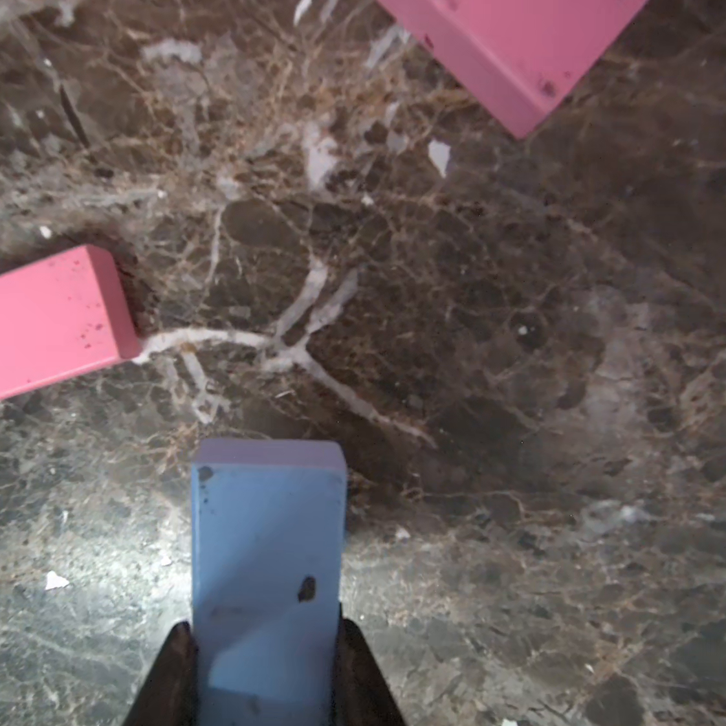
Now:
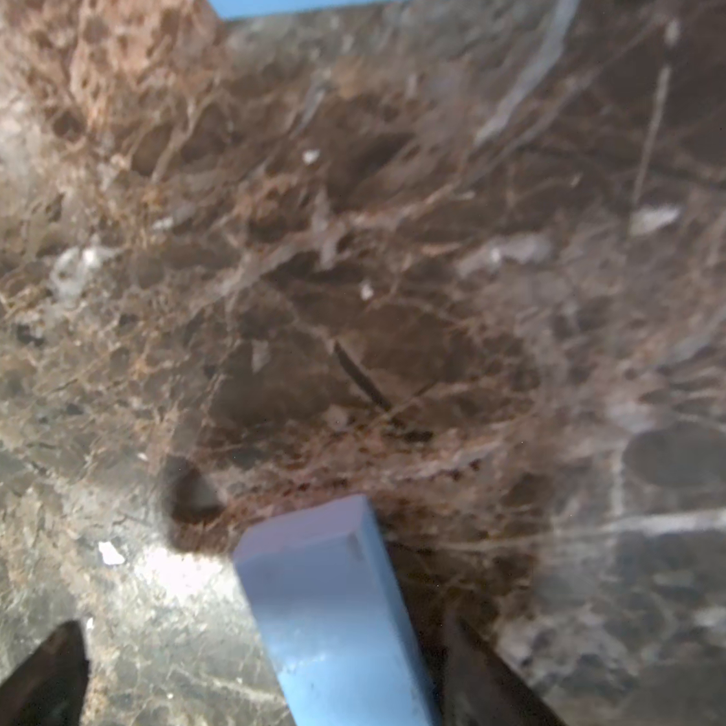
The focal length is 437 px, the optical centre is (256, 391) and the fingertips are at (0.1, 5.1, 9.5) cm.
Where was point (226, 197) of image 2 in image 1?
out of view
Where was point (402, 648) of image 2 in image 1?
out of view
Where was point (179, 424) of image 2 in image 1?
[637, 655]
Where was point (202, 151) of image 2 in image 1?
out of view
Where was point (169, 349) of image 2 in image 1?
[660, 600]
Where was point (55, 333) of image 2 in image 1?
[560, 552]
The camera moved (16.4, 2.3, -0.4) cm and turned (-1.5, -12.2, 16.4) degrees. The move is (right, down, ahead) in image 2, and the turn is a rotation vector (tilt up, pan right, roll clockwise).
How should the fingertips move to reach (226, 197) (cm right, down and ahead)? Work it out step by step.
In image 1: out of view, so can't triangulate
Depth by eye ≈ 8.7 cm
Right of the camera ≈ -0.6 cm
Down from the camera ≈ -3.6 cm
Offset = (right, down, depth) - fingertips = (-0.6, -3.6, 8.7) - (0.1, 5.1, 9.5) = (-0.7, -8.7, -0.8) cm
Between the fingers? no
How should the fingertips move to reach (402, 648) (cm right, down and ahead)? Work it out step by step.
In image 1: out of view, so can't triangulate
Depth by eye ≈ 7.9 cm
Right of the camera ≈ 2.6 cm
Down from the camera ≈ 4.3 cm
Offset = (right, down, depth) - fingertips = (2.6, 4.3, 7.9) - (0.1, 5.1, 9.5) = (2.5, -0.8, -1.6) cm
Between the fingers? maybe
